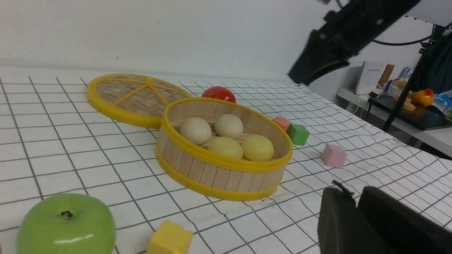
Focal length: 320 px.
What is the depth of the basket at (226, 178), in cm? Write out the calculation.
True size: about 19.5 cm
Edges: (159, 131), (285, 167)
Size in the image = sqrt((285 - 159)^2 + (167 - 131)^2) = 131 px
Distance from the camera = focal length * true size / size in the image = 320 * 19.5 / 131 = 47.6 cm
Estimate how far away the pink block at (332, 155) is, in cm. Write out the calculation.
True size: about 4.7 cm
Edges: (322, 153), (346, 159)
Size in the image = sqrt((346 - 322)^2 + (159 - 153)^2) = 25 px
Distance from the camera = focal length * true size / size in the image = 320 * 4.7 / 25 = 60.2 cm
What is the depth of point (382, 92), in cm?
154.6
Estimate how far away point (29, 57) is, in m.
0.646
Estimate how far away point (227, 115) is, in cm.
56.8
